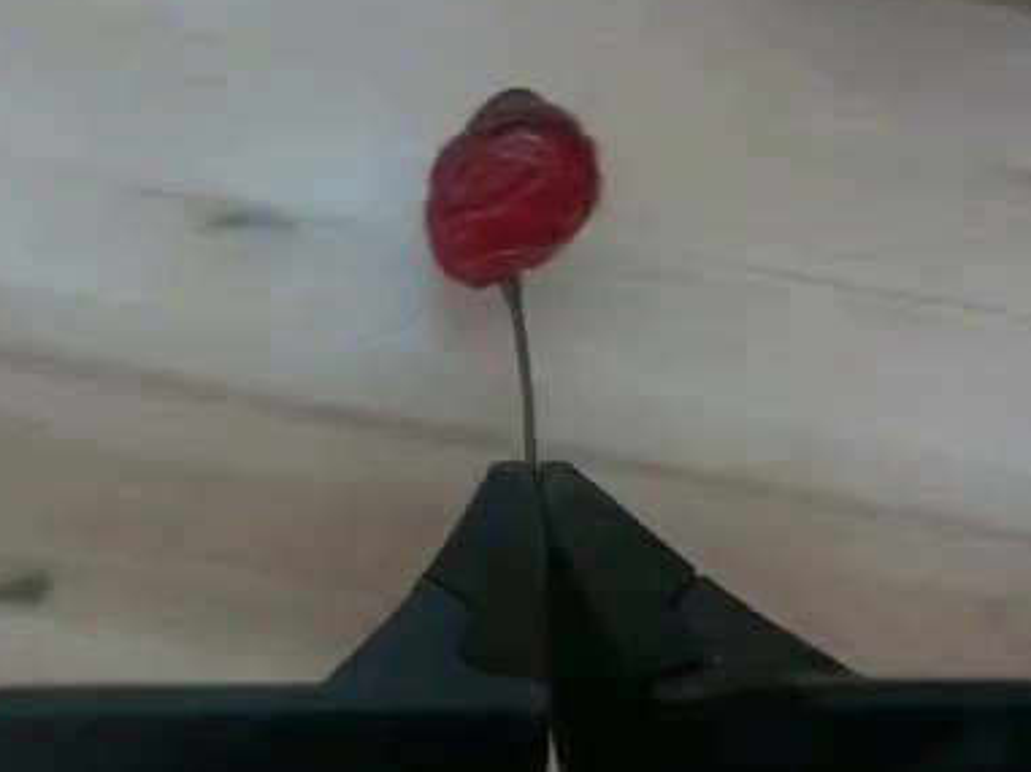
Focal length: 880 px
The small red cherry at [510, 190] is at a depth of 10 cm.
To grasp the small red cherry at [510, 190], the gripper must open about 2 cm.
